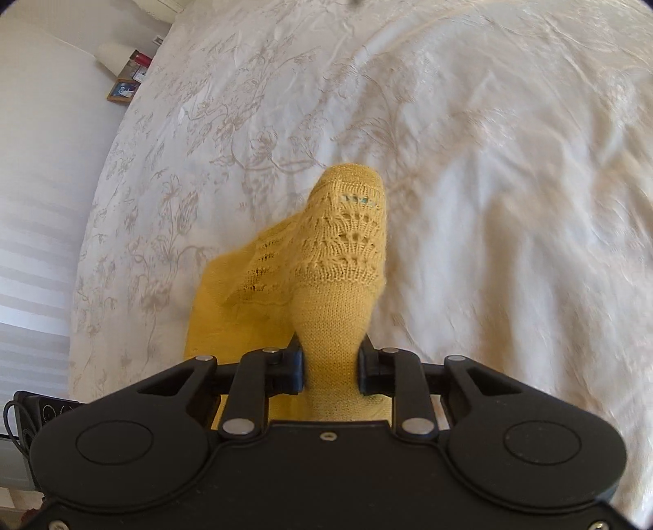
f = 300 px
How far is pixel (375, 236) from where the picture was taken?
The range from the camera to pixel (375, 236) is 12.5 cm.
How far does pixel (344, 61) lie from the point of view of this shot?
The image puts pixel (344, 61) at a depth of 26.1 cm.
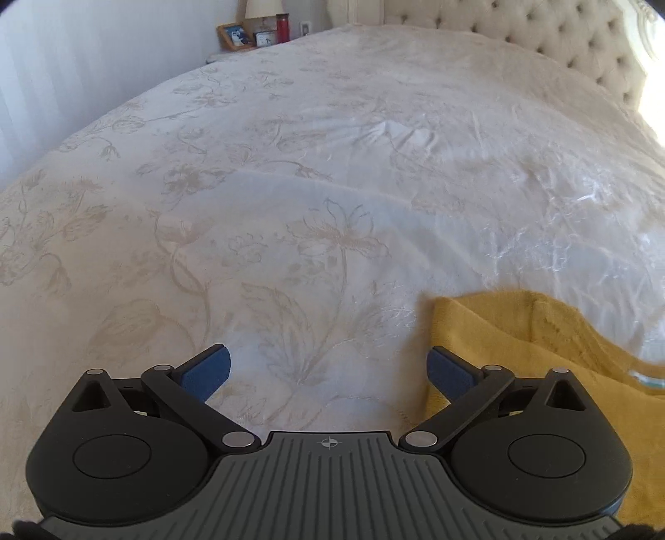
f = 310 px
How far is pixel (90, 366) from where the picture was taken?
The range from the camera to pixel (90, 366) is 15.3 cm.
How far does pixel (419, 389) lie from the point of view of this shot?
The image puts pixel (419, 389) at a depth of 15.9 cm.
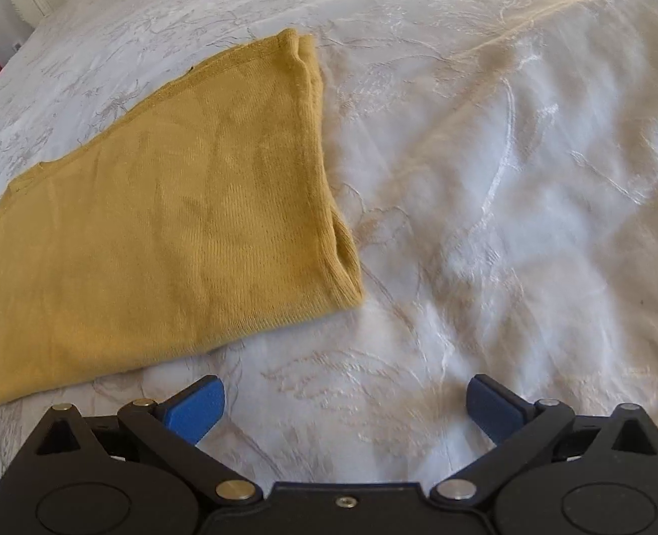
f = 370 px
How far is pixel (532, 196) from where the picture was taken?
The range from the camera to pixel (532, 196) is 16.2 cm.
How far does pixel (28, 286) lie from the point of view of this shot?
The image puts pixel (28, 286) at a depth of 22.3 cm.
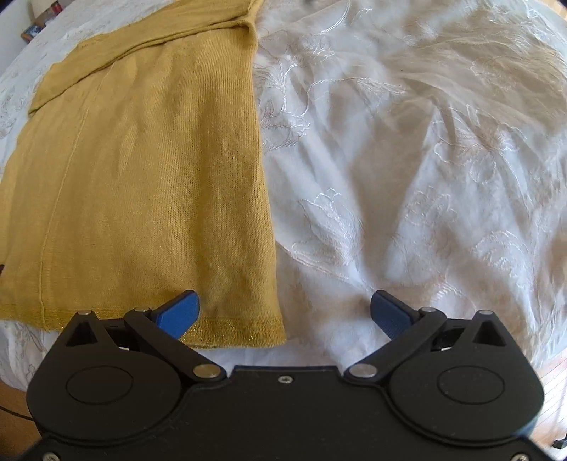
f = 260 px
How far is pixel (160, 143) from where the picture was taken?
The range from the camera to pixel (160, 143) is 15.7 cm.
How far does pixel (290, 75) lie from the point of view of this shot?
The image puts pixel (290, 75) at a depth of 18.2 cm.
